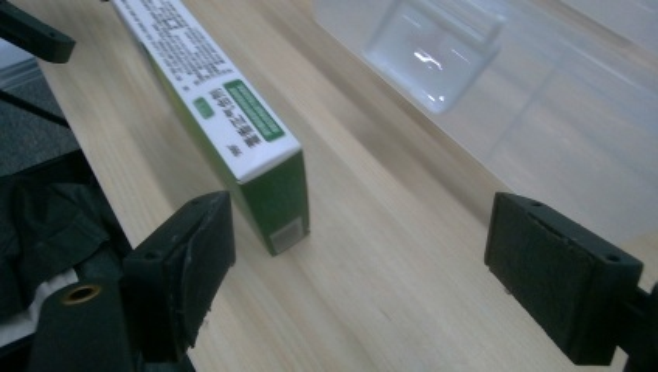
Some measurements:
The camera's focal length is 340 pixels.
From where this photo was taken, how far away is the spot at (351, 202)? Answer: Maybe 21.9 centimeters.
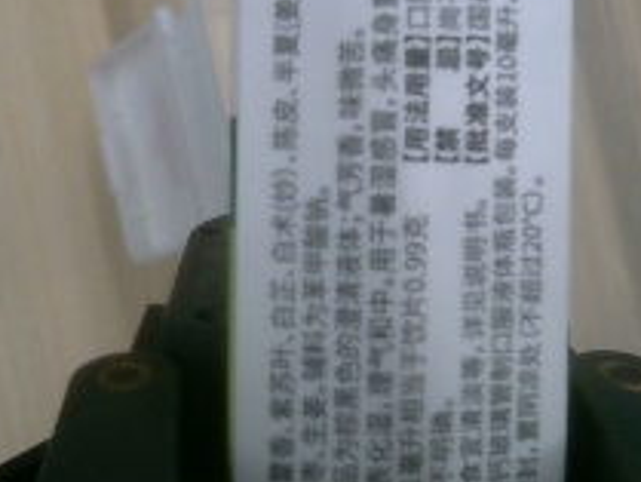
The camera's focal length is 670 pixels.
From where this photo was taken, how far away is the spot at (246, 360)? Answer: Maybe 6.6 centimeters.
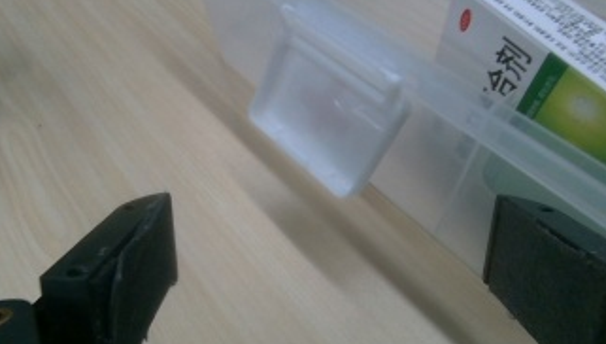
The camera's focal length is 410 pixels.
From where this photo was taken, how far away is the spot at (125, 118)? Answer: Maybe 27.6 centimeters.
